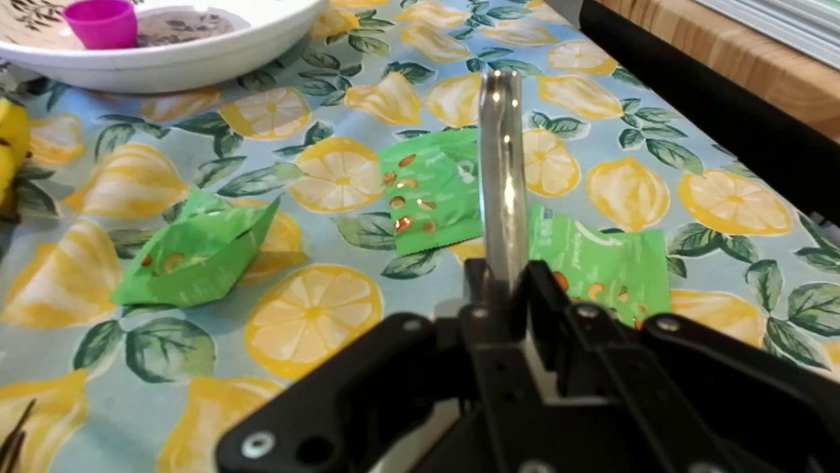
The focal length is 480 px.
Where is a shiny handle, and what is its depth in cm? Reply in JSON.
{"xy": [503, 177], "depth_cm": 16.3}
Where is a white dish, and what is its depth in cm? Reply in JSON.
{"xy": [165, 73], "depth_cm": 36.9}
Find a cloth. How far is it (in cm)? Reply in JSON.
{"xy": [328, 249], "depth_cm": 31.6}
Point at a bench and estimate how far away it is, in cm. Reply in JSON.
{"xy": [754, 59], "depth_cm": 40.9}
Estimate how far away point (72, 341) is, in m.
0.263
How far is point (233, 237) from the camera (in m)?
0.272
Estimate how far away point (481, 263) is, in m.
0.161
